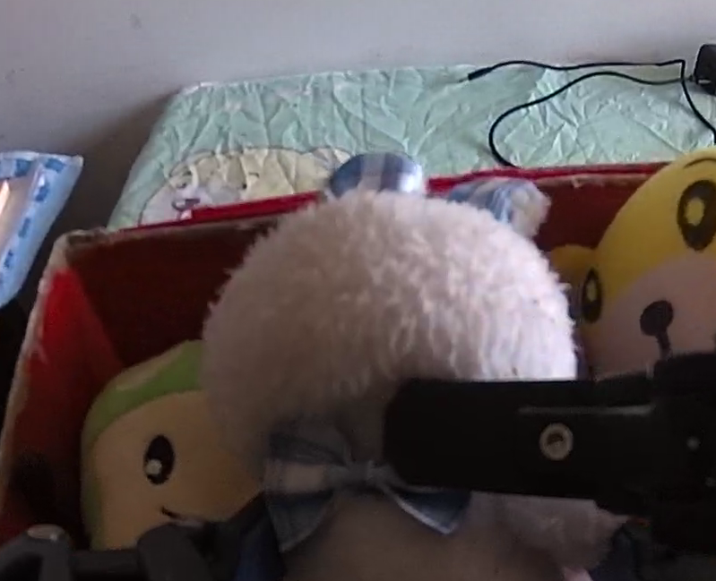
Depth reading at the surface at (461, 24)?
(A) 55.0 cm (B) 106.8 cm (C) 207.6 cm (D) 403.5 cm
(A)
quick q: the surface at (703, 273) under 14 cm from the cam?
(A) No (B) Yes
(A)
What's the depth to the surface at (171, 319)?
(A) 24.1 cm (B) 15.8 cm
(A)
What's the camera-distance offset of the surface at (660, 149) beyond the surface at (174, 479)?
(A) 29.4 cm (B) 20.1 cm
(A)
